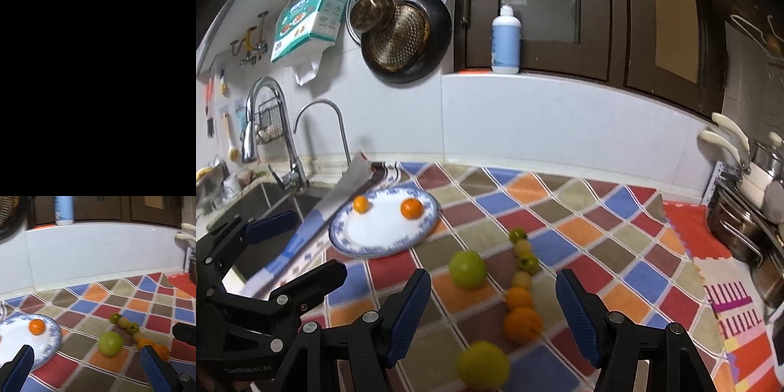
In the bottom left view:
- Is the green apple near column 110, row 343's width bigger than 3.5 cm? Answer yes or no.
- yes
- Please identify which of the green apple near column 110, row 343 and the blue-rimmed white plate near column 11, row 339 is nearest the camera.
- Closer: the green apple
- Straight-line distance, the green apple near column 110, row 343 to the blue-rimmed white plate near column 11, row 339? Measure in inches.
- Around 9.5 in.
